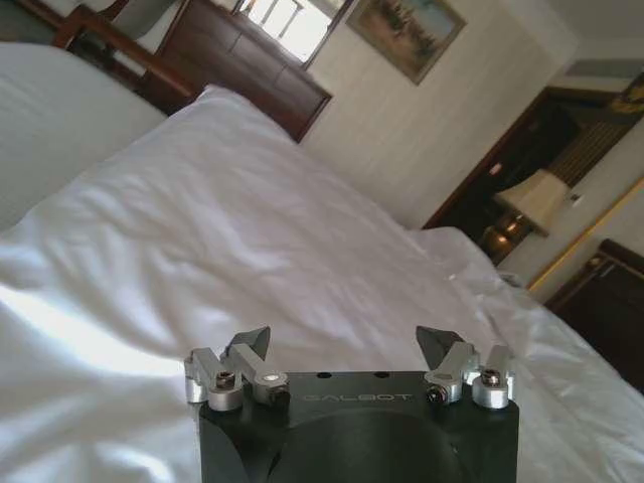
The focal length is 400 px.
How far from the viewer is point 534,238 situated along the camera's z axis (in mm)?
2708

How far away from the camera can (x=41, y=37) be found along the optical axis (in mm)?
2504

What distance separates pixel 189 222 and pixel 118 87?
1127 mm

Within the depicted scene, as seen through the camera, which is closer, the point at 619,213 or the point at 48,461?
the point at 48,461

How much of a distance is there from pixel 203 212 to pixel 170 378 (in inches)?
11.47

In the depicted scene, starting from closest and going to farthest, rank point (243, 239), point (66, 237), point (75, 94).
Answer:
point (66, 237)
point (243, 239)
point (75, 94)

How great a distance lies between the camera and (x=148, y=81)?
9.116ft

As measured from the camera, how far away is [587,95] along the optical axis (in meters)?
3.022

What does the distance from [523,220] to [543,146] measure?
1.337 meters

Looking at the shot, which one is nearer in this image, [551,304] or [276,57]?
[551,304]

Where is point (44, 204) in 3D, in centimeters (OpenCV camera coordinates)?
(-28.3, -4.4, 39.8)

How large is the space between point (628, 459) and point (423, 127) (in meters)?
3.161

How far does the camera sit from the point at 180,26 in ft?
8.607

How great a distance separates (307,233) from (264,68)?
2.458 metres

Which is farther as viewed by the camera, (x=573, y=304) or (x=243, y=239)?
(x=573, y=304)

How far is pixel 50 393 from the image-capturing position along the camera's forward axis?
0.226m

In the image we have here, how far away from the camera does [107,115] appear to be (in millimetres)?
1058

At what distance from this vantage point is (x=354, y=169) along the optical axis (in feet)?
11.984

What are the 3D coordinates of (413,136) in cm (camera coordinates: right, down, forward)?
(80.0, -101.1, 358.6)

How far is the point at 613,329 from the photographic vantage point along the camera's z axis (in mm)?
1942

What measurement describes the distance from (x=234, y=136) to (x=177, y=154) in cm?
41.0

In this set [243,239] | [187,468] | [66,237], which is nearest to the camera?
[187,468]

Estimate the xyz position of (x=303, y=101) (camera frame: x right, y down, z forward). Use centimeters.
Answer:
(-15.7, -108.3, 291.7)
